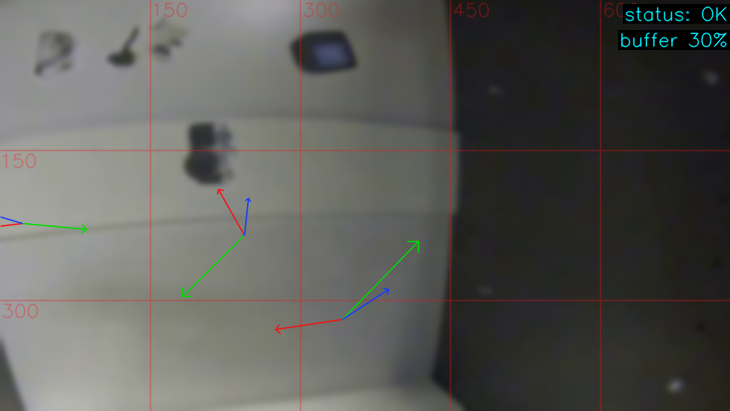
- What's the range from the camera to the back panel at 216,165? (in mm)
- That's 266 millimeters.
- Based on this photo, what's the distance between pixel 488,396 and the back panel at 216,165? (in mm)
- ~278 millimeters
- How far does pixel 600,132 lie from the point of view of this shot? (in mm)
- Somewhere near 210 millimeters.
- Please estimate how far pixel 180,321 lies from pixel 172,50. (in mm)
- approx 222 millimeters
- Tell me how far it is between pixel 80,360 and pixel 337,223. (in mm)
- It comes to 227 millimeters.
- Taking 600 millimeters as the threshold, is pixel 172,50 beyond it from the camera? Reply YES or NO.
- NO
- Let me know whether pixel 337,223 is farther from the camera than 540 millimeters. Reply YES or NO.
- NO
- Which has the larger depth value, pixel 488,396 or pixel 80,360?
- Pixel 488,396 sits farther back.
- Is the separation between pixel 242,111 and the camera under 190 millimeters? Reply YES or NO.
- NO
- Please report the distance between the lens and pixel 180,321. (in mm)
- Its depth is about 262 millimeters.
